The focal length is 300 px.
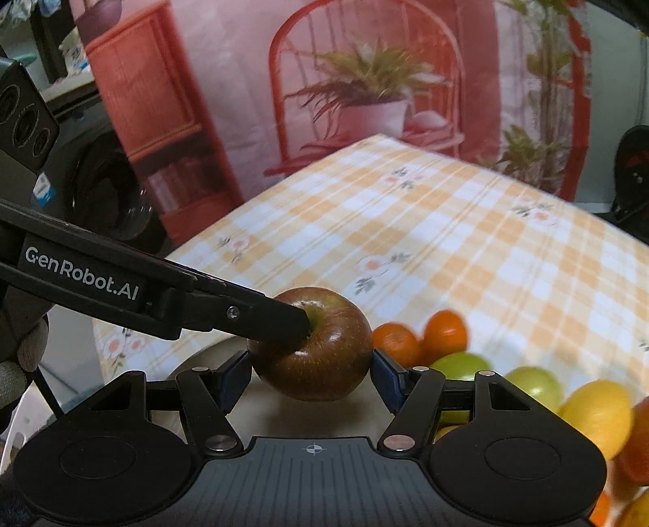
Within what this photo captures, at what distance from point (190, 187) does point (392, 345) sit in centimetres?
57.2

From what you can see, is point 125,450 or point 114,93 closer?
point 125,450

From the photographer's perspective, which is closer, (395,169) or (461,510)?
(461,510)

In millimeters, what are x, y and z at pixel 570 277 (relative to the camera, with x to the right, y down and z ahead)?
(257, -6, 217)

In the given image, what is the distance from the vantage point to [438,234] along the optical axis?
0.30 metres

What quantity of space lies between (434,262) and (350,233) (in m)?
0.10

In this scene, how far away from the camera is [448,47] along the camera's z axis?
1.416ft

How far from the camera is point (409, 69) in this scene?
18.56 inches

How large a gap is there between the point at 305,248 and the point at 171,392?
25.8 cm

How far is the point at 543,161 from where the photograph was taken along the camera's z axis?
23.71 inches

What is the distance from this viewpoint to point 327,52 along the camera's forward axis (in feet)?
1.46

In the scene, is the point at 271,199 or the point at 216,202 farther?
the point at 216,202

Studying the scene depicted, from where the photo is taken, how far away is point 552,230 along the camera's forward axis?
265 millimetres

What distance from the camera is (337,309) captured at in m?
0.14

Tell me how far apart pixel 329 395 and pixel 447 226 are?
25.6cm

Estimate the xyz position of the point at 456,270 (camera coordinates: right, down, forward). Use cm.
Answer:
(13.6, -1.2, 26.0)

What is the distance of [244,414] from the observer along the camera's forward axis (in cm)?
20.2

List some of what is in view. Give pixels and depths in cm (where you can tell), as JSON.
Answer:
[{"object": "desk", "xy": [446, 243], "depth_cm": 28.8}, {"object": "pale round dish", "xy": [191, 361]}]
